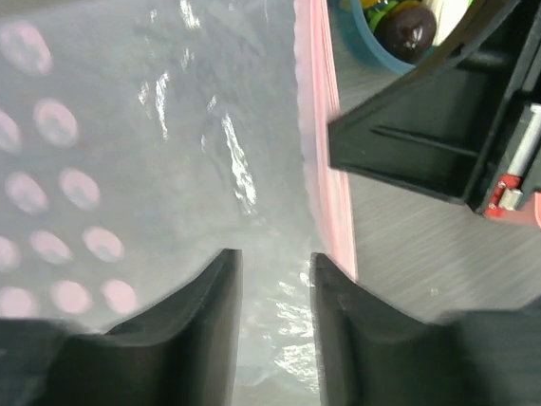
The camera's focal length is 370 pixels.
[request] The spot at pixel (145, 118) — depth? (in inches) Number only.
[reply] 13.4
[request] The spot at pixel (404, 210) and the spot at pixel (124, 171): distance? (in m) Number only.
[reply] 0.314
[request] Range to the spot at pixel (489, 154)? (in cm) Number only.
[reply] 16.0
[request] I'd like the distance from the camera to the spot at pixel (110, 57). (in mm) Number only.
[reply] 329
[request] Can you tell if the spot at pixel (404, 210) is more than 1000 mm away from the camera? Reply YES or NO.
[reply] NO
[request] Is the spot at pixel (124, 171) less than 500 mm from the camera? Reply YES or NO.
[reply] YES
